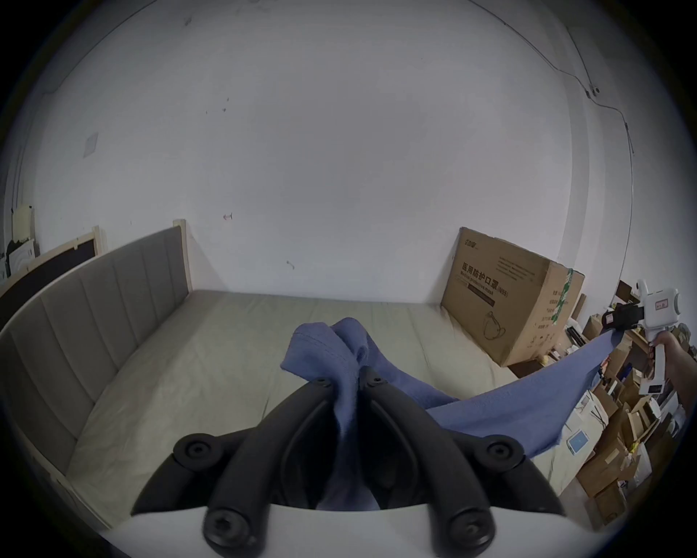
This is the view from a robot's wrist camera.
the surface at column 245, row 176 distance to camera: 81 cm
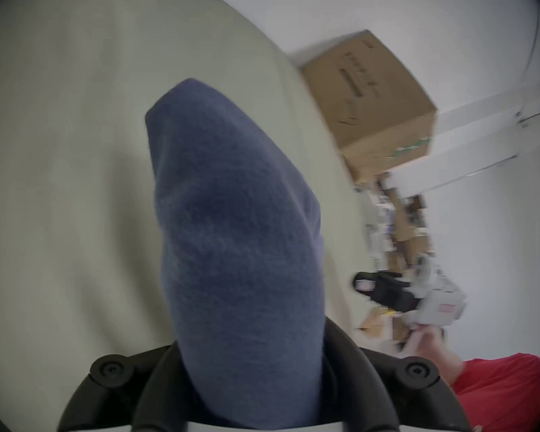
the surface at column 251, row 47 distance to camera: 41 cm
